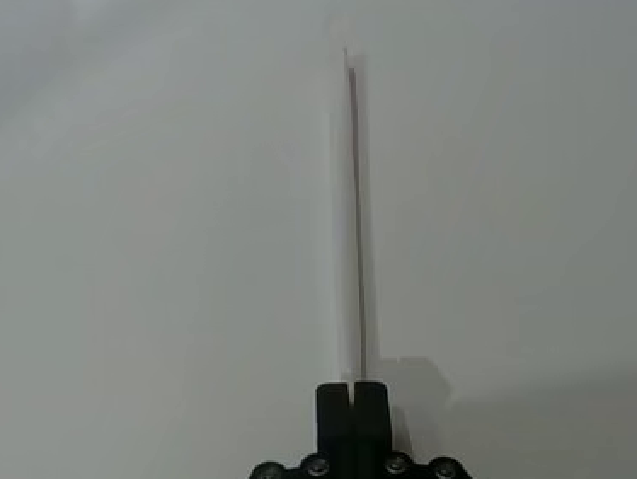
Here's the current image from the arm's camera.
1. Work out how far the straw seen at x=353, y=215 is from the camera's viewpoint. Report lengths in cm. Tell me briefly.
Depth: 21.8cm.
2. How much distance separates the camera from pixel x=17, y=386, in cm? Tell me briefly.
The depth is 18.6cm.
3. Depth of pixel x=256, y=300 from the viewer, in cm? Tell me briefly.
I'd say 20.0cm.
4. What's the as-the-crow-flies distance from pixel x=17, y=386 to the straw seen at x=353, y=215, in cm? Tell me briefly.
11.3cm
